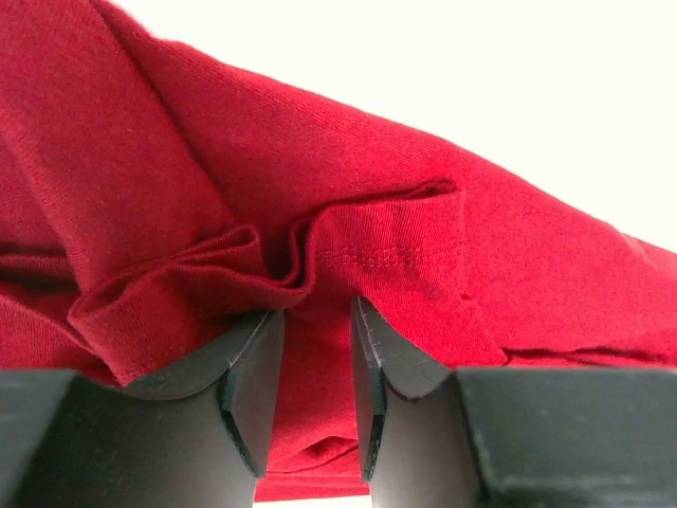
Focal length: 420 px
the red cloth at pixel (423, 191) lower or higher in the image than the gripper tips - higher
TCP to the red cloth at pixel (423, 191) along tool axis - 2 centimeters
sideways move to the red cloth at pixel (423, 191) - 4 centimeters to the right
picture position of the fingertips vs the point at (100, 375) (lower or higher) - higher
